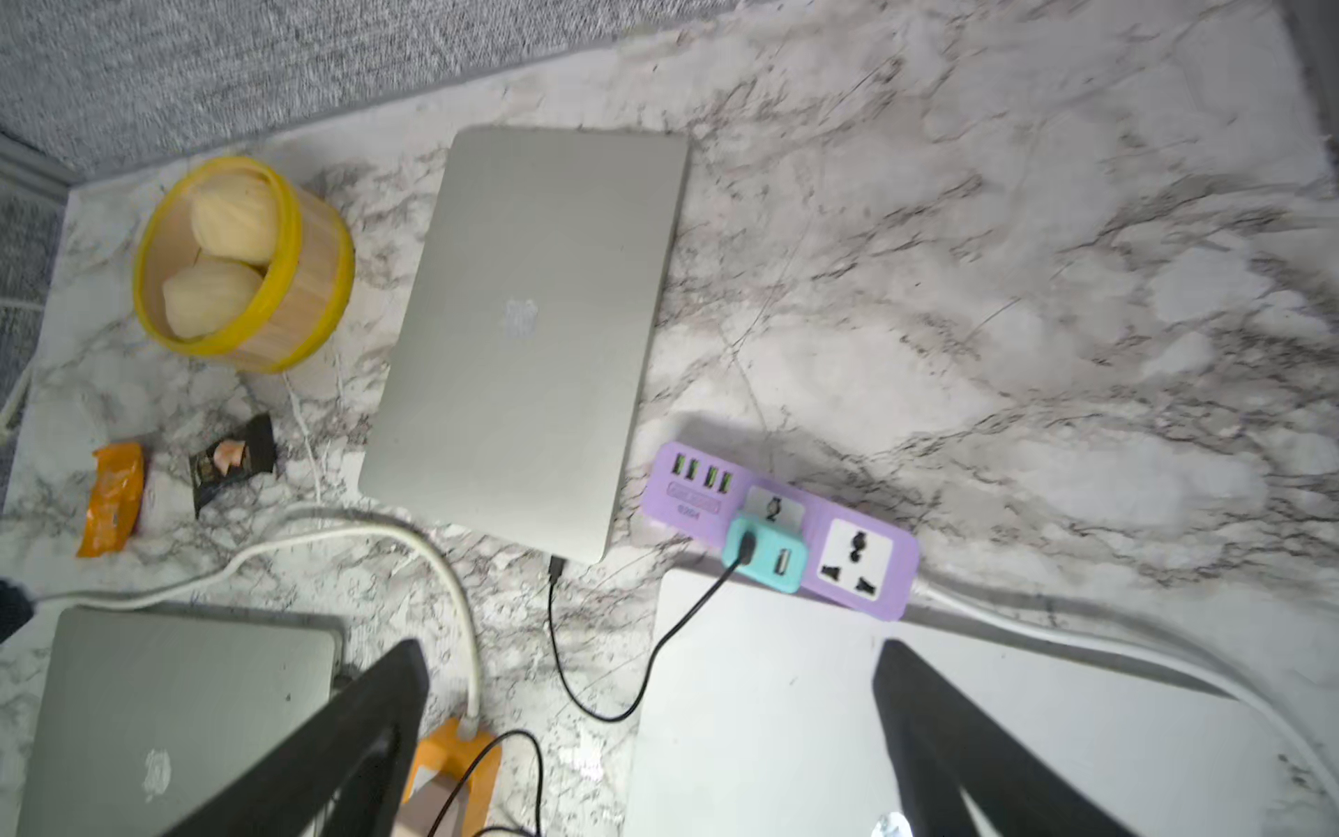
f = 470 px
From the camera, how far is the laptop near x=518, y=358? Answer: 36.0 cm
Which sits in front relative to the camera, the orange packet or the purple power strip? Answer: the purple power strip
What distance is there between the laptop near x=518, y=358 and the purple power strip near x=699, y=489? Answer: 17.0 cm
What is the true length of the laptop near x=518, y=358, not its size in pixels? Answer: 30.3 cm
